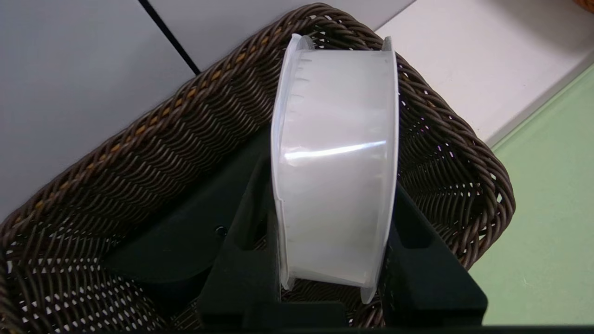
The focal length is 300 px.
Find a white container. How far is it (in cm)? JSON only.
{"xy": [335, 117], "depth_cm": 12.7}
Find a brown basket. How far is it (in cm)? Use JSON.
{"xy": [62, 295], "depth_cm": 20.8}
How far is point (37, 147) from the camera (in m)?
0.175
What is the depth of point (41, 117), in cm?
16.2
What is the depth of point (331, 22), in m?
0.207
